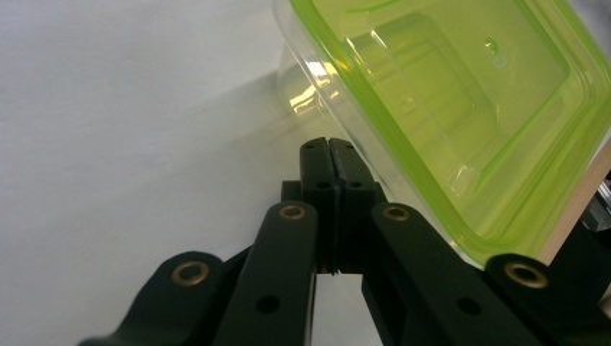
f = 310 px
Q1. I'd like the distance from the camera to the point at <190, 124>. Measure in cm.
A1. approx. 11.2 centimeters

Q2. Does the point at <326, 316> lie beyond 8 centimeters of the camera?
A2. yes

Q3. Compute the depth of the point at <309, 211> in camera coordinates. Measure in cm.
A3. approx. 7.8 centimeters

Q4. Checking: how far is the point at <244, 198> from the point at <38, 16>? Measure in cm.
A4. approx. 9.0 centimeters

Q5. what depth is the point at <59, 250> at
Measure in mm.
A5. approx. 87 millimeters

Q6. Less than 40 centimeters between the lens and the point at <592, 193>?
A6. yes

